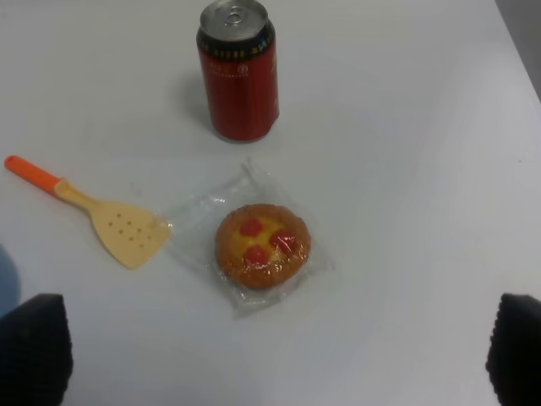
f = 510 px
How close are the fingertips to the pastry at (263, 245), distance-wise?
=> 26.6 cm
